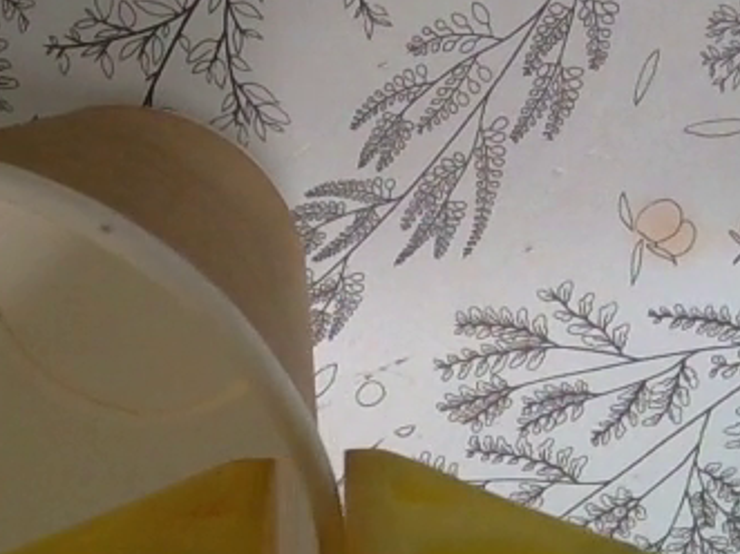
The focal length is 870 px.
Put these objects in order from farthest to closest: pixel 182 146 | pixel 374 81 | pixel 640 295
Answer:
pixel 640 295 > pixel 374 81 > pixel 182 146

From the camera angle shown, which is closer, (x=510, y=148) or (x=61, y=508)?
(x=61, y=508)

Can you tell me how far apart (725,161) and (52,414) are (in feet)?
0.463

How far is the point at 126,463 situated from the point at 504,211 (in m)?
0.088

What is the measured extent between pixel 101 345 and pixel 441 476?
104mm

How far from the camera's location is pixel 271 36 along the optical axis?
16.2cm

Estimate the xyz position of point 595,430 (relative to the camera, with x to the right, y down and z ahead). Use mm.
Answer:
(49, 33, 198)

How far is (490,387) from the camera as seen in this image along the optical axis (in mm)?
192

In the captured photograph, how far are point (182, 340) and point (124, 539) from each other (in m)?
0.100

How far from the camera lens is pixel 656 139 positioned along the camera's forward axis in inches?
6.91

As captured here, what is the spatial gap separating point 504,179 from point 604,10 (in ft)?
0.124

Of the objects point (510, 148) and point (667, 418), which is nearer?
point (510, 148)

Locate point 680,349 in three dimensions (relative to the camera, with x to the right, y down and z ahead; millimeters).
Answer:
(65, 15, 193)

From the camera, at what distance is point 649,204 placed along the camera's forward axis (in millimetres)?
180

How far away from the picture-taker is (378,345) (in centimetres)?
18.7

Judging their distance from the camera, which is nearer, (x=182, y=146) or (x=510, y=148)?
(x=182, y=146)

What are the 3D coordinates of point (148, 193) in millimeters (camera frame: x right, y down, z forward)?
(-24, -9, 93)

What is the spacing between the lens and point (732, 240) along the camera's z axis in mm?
185

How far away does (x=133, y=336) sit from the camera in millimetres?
172

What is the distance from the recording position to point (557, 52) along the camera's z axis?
0.549ft

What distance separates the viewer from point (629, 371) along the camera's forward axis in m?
0.194

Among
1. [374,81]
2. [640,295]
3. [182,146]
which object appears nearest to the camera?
[182,146]

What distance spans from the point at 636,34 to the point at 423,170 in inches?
1.90
